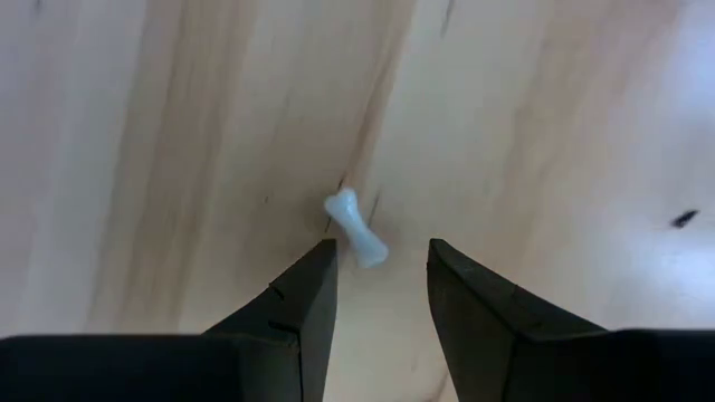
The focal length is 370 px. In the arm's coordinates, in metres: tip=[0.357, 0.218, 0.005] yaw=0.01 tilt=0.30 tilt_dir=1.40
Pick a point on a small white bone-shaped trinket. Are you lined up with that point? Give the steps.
Small white bone-shaped trinket: pixel (355, 228)
Spot straight below the gripper: (386, 257)
Gap right in the image ≈ -0.010 m
Gap up in the image ≈ 0.010 m
Image right, in the arm's axes = (cos(yaw), sin(yaw)) = (cos(0.01), sin(0.01)) = (1.000, 0.010)
Image up, in the arm's axes = (-sin(yaw), cos(yaw)) = (-0.010, 1.000)
Move = gap right × image right + gap up × image up = -0.010 × (1.000, 0.010) + 0.010 × (-0.010, 1.000) = (-0.010, 0.010) m
Target = tip + move = (0.357, 0.218) + (-0.010, 0.010) = (0.347, 0.228) m
Distance to move = √((-0.010)² + 0.010²) = 0.014 m
Lined up (within 0.02 m)? 0.014 < 0.02, so yes
